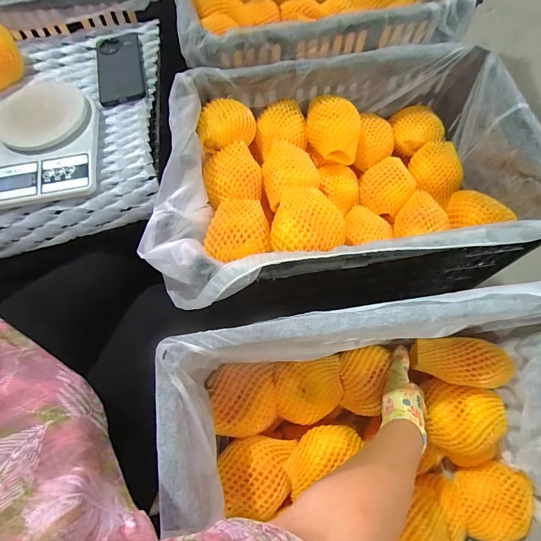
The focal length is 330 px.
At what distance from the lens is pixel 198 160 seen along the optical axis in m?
0.43

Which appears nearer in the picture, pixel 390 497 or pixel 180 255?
pixel 390 497

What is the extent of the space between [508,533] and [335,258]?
18.08 inches

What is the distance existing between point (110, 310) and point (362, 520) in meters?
0.44

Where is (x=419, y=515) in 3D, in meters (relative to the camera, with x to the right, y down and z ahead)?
(0.187, 0.307, 0.411)

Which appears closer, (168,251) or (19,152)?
(168,251)

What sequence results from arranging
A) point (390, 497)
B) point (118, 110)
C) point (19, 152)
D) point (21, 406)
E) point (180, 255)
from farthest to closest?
point (118, 110), point (19, 152), point (180, 255), point (390, 497), point (21, 406)

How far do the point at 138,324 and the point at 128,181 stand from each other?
206 millimetres

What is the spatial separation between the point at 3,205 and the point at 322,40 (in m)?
0.56

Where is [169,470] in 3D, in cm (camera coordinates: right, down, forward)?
(-9.4, 18.6, 30.6)

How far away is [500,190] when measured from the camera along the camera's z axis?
0.51 metres

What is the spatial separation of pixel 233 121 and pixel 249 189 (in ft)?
0.34

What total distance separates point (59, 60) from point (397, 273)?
69.6cm

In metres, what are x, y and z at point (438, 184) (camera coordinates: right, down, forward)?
(0.272, -0.140, 0.532)

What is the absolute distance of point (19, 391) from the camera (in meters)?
0.26

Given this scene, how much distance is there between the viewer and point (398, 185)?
52.9 cm

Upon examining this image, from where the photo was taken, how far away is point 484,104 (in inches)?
20.83

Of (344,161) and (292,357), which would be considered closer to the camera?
(292,357)

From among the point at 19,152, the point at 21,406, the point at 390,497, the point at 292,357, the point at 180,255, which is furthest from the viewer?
the point at 19,152

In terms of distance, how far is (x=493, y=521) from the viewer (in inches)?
17.88

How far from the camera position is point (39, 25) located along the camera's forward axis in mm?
605

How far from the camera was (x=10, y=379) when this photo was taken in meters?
0.27

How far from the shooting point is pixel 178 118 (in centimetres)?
45.0
